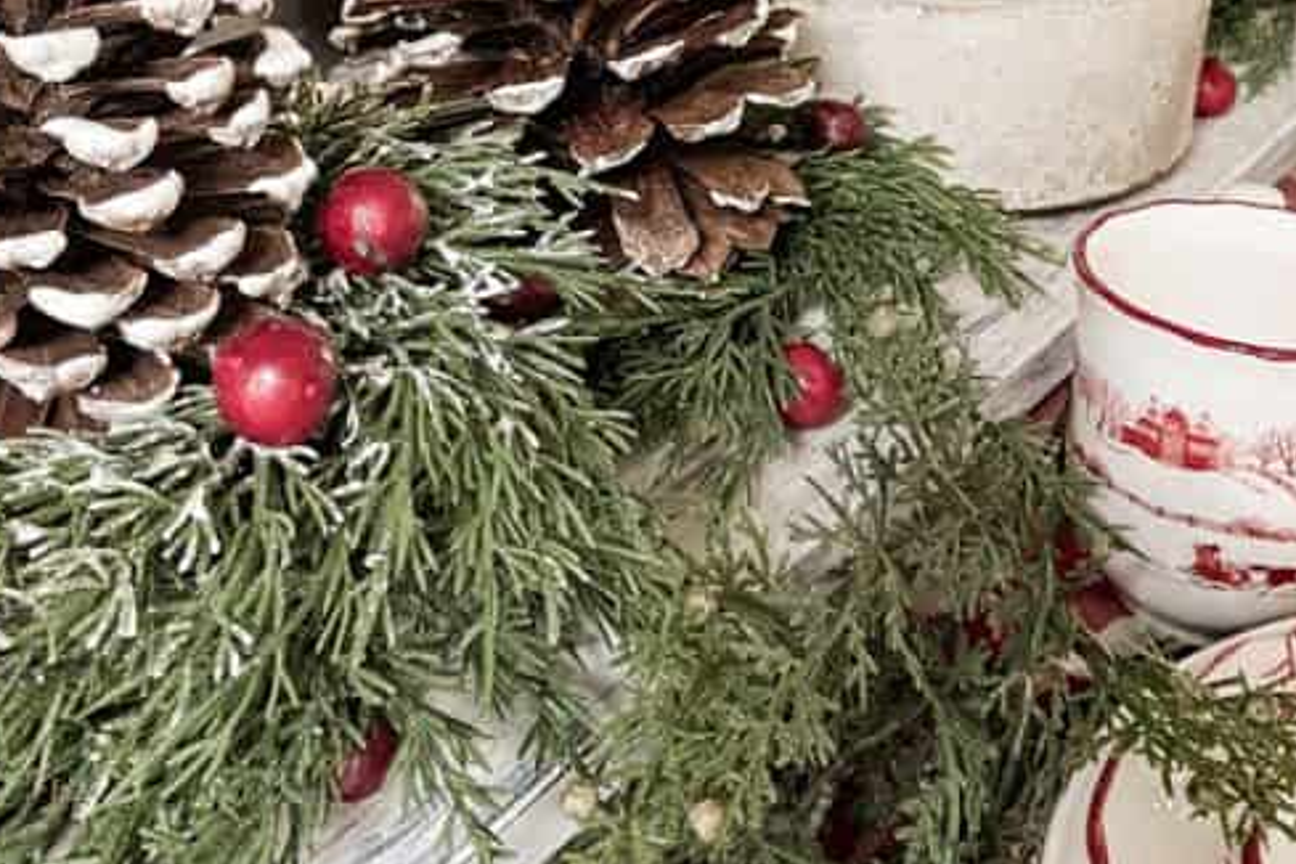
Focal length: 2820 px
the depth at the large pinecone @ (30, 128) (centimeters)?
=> Approximately 67.7 centimeters
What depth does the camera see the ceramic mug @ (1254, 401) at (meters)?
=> Approximately 0.756 meters
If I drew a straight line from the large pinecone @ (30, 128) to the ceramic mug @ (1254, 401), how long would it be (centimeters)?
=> Approximately 33.3 centimeters
